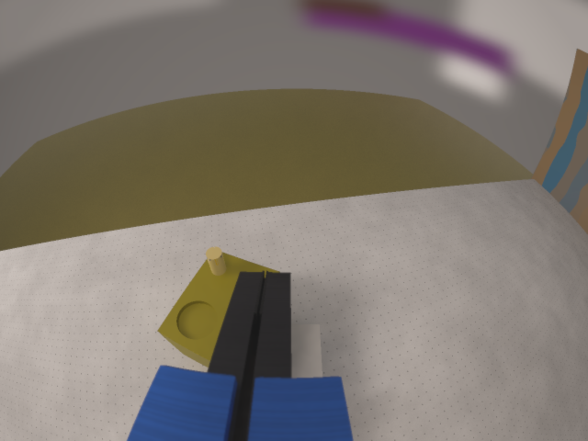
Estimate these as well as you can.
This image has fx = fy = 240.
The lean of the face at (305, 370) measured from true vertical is 90°.
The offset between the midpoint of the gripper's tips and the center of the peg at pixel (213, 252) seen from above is 7.3cm.
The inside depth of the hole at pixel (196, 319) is 0.4cm.
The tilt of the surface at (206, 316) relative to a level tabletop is 0°.
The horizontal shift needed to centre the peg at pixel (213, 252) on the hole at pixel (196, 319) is 4.7cm.
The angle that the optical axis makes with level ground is 43°.
